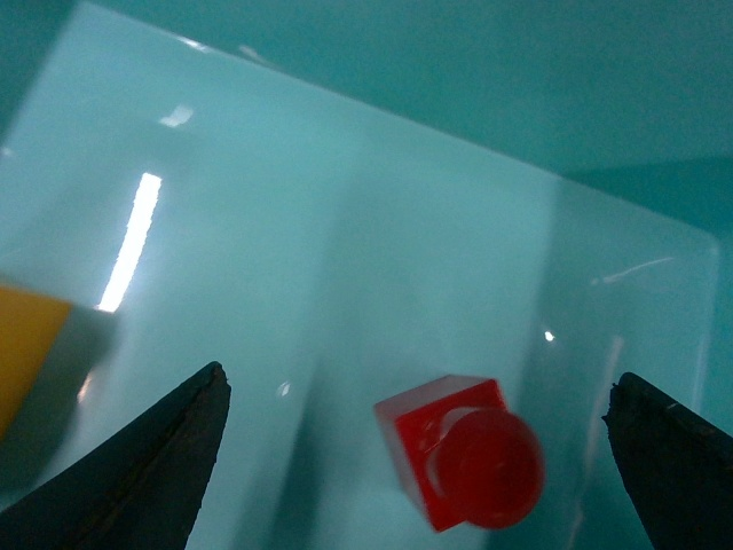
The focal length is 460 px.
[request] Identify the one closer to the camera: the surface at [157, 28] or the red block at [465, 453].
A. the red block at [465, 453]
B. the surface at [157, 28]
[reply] A.
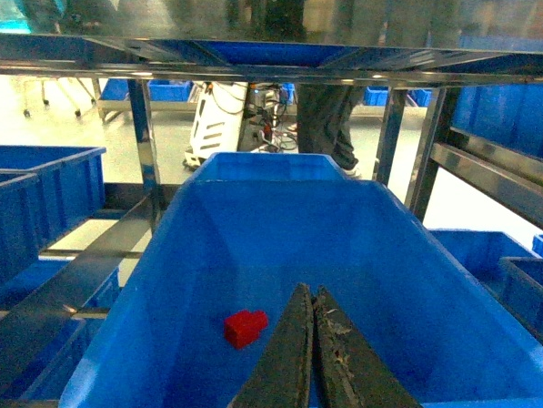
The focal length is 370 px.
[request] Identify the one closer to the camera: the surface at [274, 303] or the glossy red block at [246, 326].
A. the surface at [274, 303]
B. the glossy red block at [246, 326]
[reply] B.
